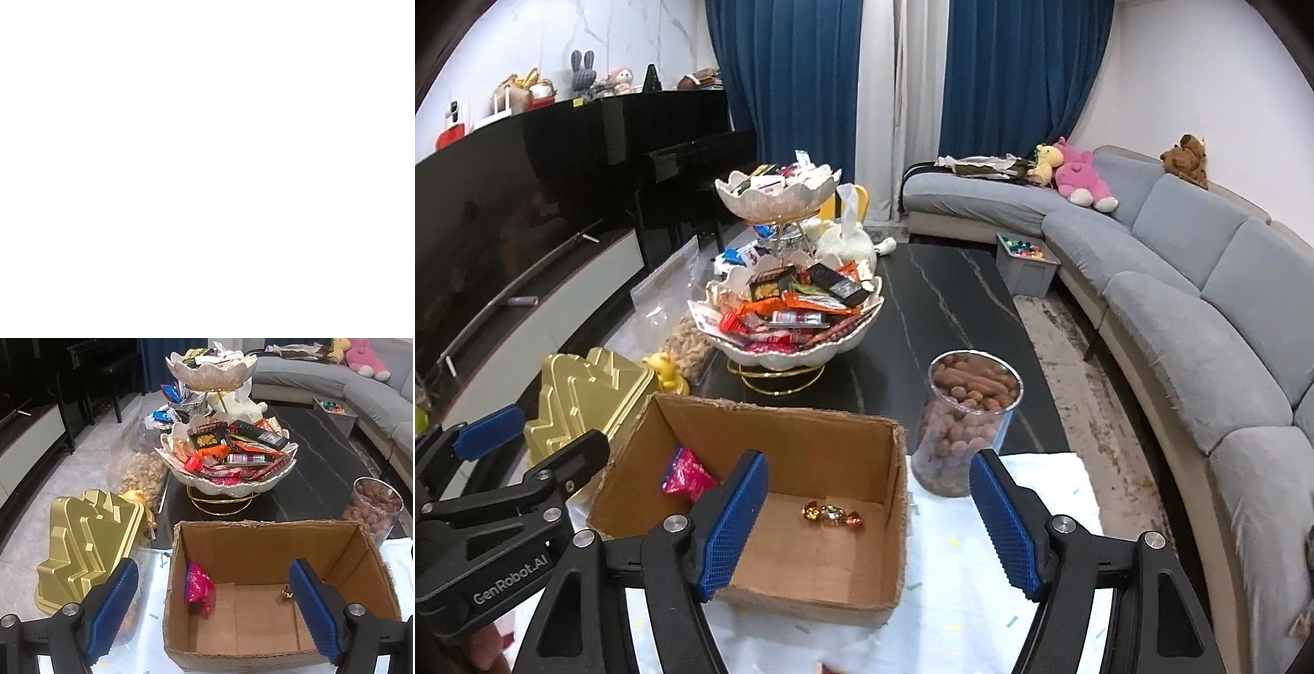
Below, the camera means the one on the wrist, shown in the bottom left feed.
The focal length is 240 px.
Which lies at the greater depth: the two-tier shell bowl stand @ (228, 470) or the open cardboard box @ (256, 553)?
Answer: two-tier shell bowl stand
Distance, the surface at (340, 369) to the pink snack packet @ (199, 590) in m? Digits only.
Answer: 2.160
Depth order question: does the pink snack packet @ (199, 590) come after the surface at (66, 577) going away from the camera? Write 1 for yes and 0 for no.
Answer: 1
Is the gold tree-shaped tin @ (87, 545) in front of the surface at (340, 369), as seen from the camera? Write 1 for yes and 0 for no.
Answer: 1
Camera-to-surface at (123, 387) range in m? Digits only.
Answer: 1.922
